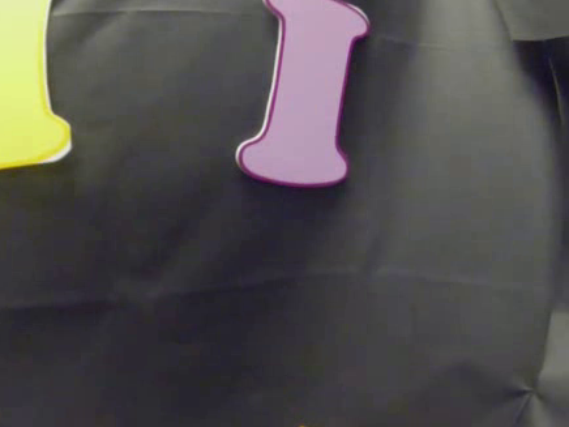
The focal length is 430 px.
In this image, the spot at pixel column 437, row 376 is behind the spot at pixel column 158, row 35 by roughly 90 millimetres.
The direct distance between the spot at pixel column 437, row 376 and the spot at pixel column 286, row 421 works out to 236 millimetres.
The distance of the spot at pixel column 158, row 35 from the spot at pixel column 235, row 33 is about 90 millimetres.
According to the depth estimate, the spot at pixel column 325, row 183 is 551 millimetres from the camera.
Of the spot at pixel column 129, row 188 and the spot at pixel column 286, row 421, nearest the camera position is the spot at pixel column 129, row 188.
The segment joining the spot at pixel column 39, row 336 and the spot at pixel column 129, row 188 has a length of 244 millimetres.
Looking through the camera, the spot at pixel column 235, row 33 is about 475 millimetres away.
